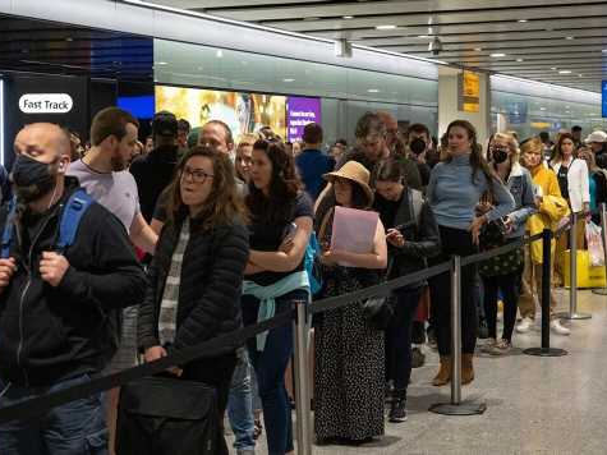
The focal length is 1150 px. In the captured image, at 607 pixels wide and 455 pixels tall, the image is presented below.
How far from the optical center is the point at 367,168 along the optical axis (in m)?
7.18

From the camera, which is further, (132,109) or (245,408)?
(132,109)

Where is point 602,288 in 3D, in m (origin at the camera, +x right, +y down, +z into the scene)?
(3.44, 0.70, 13.28)

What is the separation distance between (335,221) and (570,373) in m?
3.11

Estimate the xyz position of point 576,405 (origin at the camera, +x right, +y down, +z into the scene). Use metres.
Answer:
(1.75, 1.14, 7.36)

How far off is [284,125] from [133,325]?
14.4 meters

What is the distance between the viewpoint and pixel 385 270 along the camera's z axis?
6.65 meters

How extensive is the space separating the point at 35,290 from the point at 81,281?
16 cm

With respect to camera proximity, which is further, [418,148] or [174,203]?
[418,148]

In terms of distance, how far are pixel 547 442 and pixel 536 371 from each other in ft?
7.04

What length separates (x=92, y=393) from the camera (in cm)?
344

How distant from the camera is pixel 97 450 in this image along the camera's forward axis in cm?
382

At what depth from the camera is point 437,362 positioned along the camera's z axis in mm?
8841

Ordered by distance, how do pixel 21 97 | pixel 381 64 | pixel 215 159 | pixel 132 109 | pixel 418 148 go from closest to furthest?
pixel 215 159
pixel 418 148
pixel 21 97
pixel 132 109
pixel 381 64

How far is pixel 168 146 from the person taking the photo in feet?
22.3

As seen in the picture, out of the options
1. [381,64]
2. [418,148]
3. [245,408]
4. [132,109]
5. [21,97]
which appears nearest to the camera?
[245,408]

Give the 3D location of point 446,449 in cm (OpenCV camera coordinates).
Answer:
(78, 121, 631)

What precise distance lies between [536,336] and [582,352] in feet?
2.75

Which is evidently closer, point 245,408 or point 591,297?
point 245,408

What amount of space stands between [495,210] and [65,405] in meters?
4.97

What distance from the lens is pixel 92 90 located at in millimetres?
14213

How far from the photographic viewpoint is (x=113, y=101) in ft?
48.1

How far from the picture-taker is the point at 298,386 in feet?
16.5
